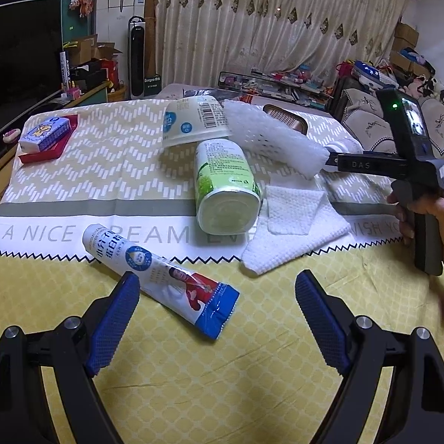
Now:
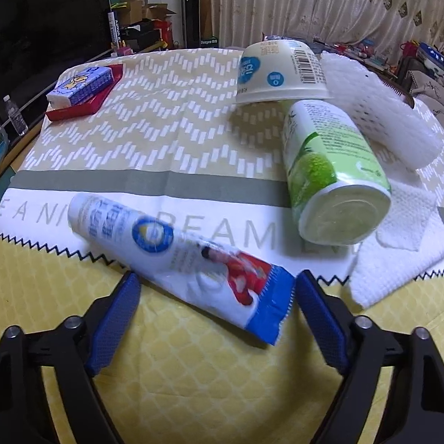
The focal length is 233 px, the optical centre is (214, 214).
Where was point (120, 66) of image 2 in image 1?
[76, 117]
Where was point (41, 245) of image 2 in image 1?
[29, 254]
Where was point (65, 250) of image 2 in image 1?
[48, 255]
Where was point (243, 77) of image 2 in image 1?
[166, 127]
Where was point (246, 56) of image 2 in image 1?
[168, 111]
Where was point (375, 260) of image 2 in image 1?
[265, 243]
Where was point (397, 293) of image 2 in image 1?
[291, 266]
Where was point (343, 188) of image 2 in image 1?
[217, 194]
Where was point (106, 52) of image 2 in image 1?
[57, 92]
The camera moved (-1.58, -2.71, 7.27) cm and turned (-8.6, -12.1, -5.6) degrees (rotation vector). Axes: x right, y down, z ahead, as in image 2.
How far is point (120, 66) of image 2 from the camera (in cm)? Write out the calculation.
Same point in image 1: (76, 117)
Lens distortion: too large to triangulate
Depth by eye: about 25.9 cm
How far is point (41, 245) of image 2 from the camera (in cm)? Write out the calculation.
Same point in image 1: (29, 254)
Lens distortion: too large to triangulate
Depth by eye: about 13.0 cm
